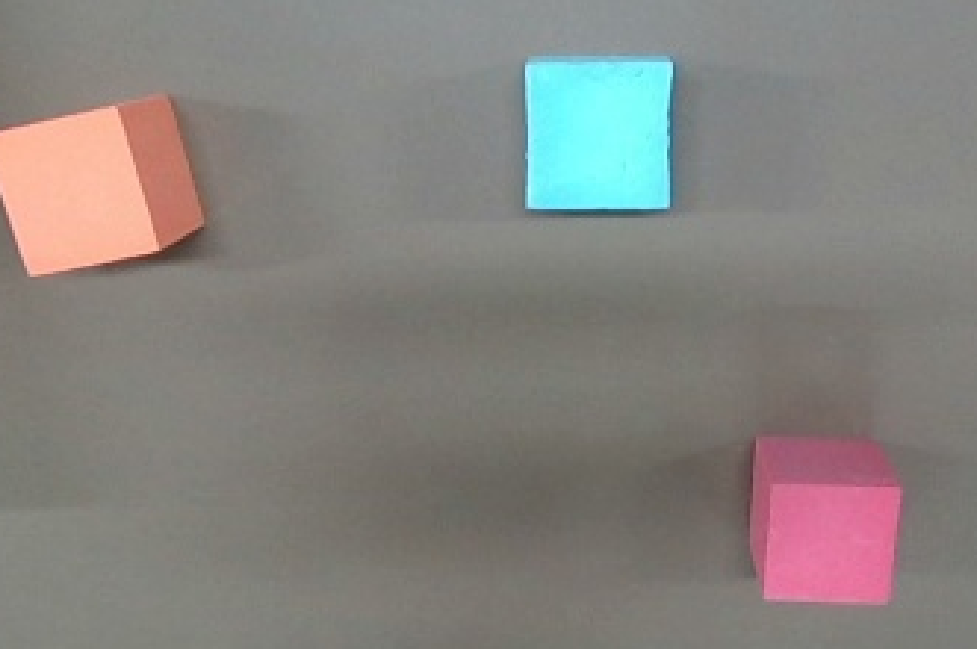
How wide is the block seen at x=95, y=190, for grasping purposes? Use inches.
3.0 in.
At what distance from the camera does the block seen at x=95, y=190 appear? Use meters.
0.471 m.
